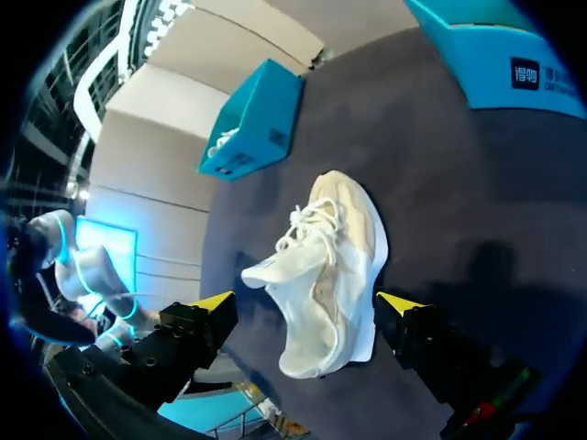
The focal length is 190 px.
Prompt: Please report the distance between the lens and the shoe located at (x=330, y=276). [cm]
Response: 18.8

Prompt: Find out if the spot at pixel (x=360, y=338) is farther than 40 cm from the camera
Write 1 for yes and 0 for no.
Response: 0

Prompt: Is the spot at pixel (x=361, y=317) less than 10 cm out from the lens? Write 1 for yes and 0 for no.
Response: 0

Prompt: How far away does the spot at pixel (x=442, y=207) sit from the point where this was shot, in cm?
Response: 19.8

